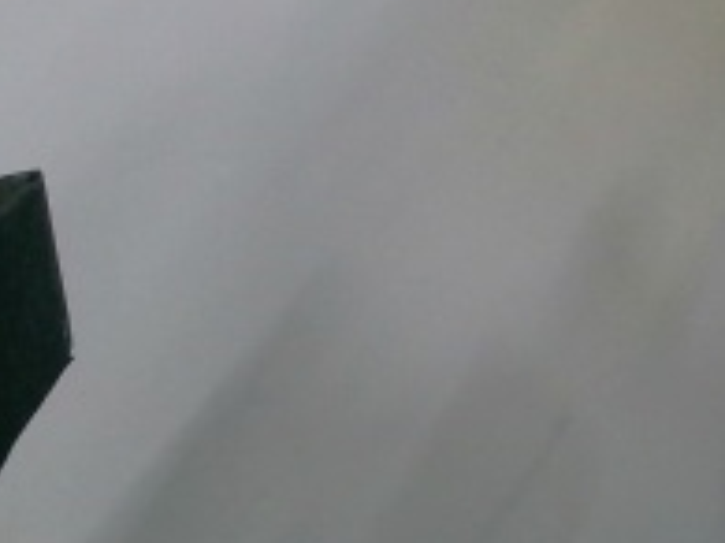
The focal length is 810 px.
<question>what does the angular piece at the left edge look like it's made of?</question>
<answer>Plastic or rubber, by the look</answer>
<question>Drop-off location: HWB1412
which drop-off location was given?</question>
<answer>HWB1412</answer>
<question>Is the camera closer to pixel 626,314 than to pixel 20,102? (yes/no)</question>
<answer>yes</answer>
<question>Does the spot near 418,158 appear deeper in the image than pixel 719,470? (yes/no)</question>
<answer>yes</answer>
<question>i need the depth for pixel 202,258
[m] No need to be exact. Reply in plain English.</question>
<answer>Measured from the camera, pixel 202,258 is 0.14 m away.</answer>
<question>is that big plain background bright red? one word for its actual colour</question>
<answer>Grey</answer>
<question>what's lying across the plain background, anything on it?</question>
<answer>Only soft, blurry shadows fall on the plain background.</answer>
